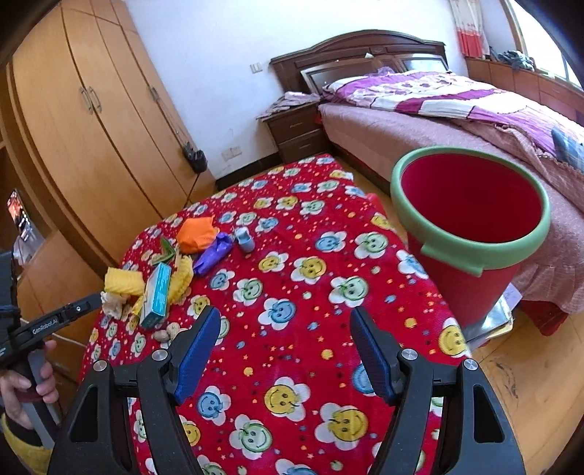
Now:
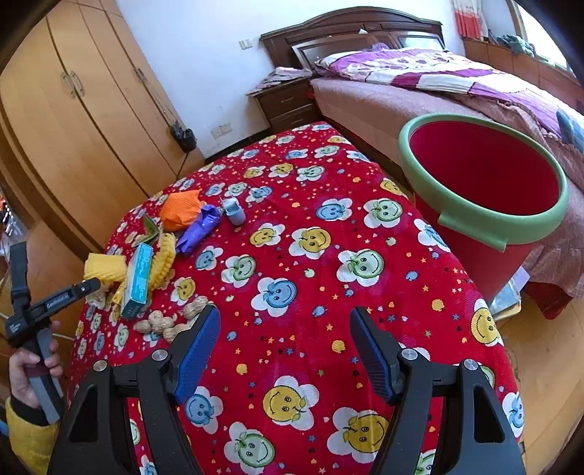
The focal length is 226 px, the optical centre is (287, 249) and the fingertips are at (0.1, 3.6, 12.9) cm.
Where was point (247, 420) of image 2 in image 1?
[250, 413]
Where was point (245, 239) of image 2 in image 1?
[254, 265]
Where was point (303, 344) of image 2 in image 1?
[299, 351]
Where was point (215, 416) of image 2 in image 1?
[223, 410]
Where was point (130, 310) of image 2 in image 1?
[150, 320]
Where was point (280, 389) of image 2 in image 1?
[279, 387]
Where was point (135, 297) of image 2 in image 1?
[156, 310]
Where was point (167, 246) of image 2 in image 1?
[185, 267]
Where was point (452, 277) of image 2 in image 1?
[425, 300]
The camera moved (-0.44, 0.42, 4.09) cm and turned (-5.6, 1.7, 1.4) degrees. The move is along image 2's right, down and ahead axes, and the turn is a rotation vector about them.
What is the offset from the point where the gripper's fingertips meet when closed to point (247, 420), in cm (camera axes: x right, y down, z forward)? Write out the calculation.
Match in image 1: (250, 413)
Lens distortion: significant, but it mostly cancels in the depth
Without the rotation = (250, 413) rotated by (5.6, -1.7, -1.4) degrees = (249, 383)
Disparity in y = 383 - 420 = -37 px
Pixels from centre = 383 - 249 = 134 px
Depth = (focal length * move down - pixels from centre * move ahead) / disparity = (226 * 0.42 - 134 * 4.09) / (-37) = (94.92 - 548.06) / (-37) = -453.14 / (-37) = 12.2 cm
Right of the camera ≈ -2.8 cm
Down from the camera ≈ 11.9 cm
From the fingertips = (right, down, depth) - fingertips = (-2.8, 11.9, 12.2) - (0.1, 3.6, 12.9) = (-2.9, 8.3, -0.7) cm
Would closing now pinch that exact spot? no
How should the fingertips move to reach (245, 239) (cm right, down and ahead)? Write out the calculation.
Match in image 1: (254, 265)
Lens distortion: small
Without the rotation = (254, 265) rotated by (5.6, -1.7, -1.4) degrees = (247, 244)
Disparity in y = 244 - 239 = 5 px, too small to triangulate
Depth ≈ 24.2 cm
Right of the camera = (x - centre x) * depth / focal length = (245 - 287) * 24.2 / 226 = -4.5 cm
Down from the camera = (y - centre y) * depth / focal length = (239 - 249) * 24.2 / 226 = -1.1 cm
From the fingertips = (right, down, depth) - fingertips = (-4.5, -1.1, 24.2) - (0.1, 3.6, 12.9) = (-4.6, -4.7, 11.3) cm
Would closing now pinch that exact spot? no
